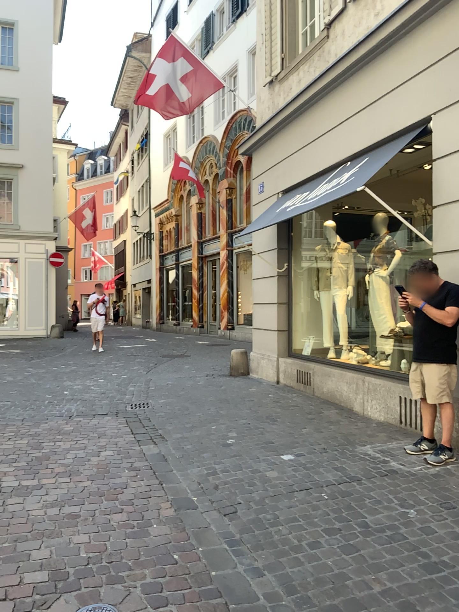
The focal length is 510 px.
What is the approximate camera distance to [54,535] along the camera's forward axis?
2791 mm

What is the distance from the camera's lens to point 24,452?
4301 millimetres

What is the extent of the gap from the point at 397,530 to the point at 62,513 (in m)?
1.93

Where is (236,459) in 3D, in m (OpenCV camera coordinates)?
(0.05, 1.24, 4.12)

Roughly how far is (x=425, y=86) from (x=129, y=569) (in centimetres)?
441

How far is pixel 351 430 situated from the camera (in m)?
4.82

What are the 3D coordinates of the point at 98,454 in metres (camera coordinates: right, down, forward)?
(-1.09, 1.24, 4.24)

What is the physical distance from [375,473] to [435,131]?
9.43 ft

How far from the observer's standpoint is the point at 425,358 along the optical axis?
3902 millimetres

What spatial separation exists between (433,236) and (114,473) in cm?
324

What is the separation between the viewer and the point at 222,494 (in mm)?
3418

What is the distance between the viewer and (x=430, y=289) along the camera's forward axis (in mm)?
3965

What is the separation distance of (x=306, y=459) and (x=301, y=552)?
1445mm

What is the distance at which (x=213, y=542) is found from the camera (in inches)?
109

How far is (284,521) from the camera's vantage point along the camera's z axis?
9.82 ft

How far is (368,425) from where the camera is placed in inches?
196

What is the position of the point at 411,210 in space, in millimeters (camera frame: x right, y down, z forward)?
(1597, -829, 4543)
